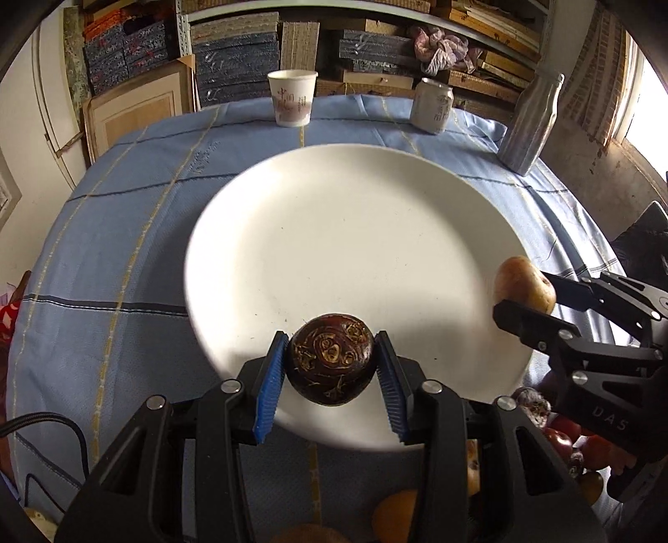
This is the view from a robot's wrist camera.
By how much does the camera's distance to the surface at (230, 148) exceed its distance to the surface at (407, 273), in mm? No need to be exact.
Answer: by 108 mm
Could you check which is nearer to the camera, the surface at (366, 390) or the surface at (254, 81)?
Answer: The nearer one is the surface at (366, 390).
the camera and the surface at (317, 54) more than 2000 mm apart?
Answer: no
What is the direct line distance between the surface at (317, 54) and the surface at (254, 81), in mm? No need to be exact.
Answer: I get 330 mm.
